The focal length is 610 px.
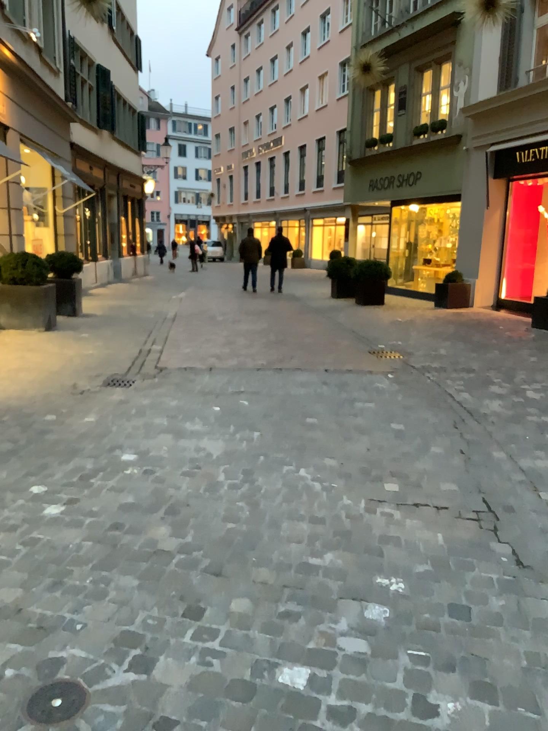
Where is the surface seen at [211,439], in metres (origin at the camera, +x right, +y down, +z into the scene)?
(-0.40, 0.53, 3.94)

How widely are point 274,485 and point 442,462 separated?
1.13 meters

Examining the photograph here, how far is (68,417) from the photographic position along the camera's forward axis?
4422 mm

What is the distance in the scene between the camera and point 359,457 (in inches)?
148

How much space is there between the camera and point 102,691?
69.1 inches

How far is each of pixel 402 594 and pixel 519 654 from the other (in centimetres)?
44

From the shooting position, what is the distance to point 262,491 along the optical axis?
10.5 feet

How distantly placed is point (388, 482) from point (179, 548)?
1311mm

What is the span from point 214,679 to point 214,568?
24.6 inches

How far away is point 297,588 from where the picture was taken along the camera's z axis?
7.58 feet

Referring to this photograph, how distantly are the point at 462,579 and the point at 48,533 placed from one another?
1769 millimetres

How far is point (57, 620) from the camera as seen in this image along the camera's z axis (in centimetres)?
207

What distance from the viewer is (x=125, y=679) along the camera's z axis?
1800 millimetres

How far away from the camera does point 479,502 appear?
317 cm

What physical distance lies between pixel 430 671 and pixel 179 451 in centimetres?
215

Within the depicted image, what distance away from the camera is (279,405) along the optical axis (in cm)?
477

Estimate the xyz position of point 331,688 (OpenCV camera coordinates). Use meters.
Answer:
(0.17, 0.98, 1.80)

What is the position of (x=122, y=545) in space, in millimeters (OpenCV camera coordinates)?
(-636, 795, 2582)
